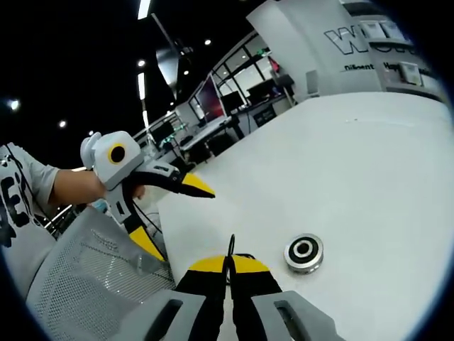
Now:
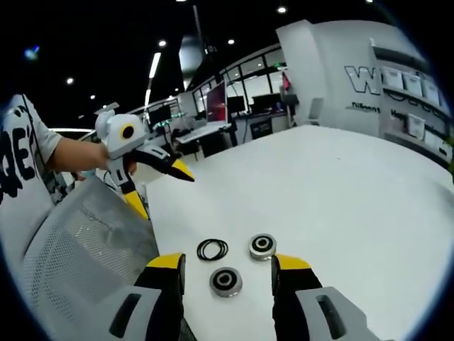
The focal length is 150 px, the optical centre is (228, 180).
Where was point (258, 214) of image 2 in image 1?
[287, 209]
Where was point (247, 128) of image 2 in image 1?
[250, 118]
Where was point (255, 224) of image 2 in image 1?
[285, 223]
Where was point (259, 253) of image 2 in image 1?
[302, 266]
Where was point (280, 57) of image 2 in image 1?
[261, 43]
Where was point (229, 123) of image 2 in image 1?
[229, 117]
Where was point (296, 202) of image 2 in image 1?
[329, 181]
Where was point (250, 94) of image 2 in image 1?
[243, 87]
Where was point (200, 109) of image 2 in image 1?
[200, 116]
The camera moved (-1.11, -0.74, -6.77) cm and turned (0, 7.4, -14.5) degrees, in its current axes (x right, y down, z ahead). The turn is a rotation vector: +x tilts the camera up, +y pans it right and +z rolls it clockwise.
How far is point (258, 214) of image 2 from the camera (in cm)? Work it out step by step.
Same point in image 1: (287, 209)
Lens distortion: small
Without the rotation = (287, 209) rotated by (0, -7.4, 14.5) degrees = (257, 219)
Disparity in y = 219 - 214 = 5 px, too small to triangulate
Depth ≈ 28.8 cm
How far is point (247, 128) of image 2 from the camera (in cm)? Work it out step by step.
Same point in image 1: (250, 118)
Lens distortion: small
Without the rotation = (250, 118) rotated by (0, -7.4, 14.5) degrees = (245, 124)
Disparity in y = 124 - 128 = -4 px, too small to triangulate
Depth ≈ 213.2 cm
